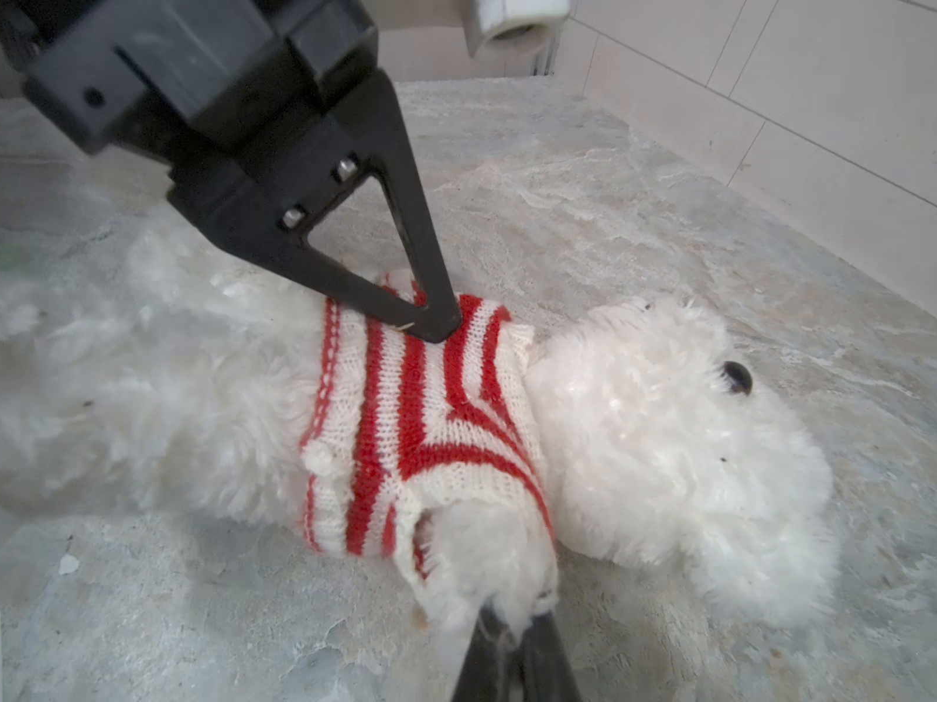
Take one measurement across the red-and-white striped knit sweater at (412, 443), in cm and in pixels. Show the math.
True size ≈ 7.4 cm
Endpoints: (301, 447), (537, 440)
Size in the image = sqrt((537 - 301)^2 + (447 - 440)^2) = 236 px
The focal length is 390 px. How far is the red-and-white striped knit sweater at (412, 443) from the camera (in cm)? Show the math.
Depth = focal length * true size / size in the image = 390 * 7.4 / 236 = 12.2 cm
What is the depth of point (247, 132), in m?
0.10
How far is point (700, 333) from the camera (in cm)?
16.5
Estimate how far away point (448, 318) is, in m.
0.15
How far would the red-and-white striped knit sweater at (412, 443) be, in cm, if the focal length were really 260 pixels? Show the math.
Depth = focal length * true size / size in the image = 260 * 7.4 / 236 = 8.2 cm
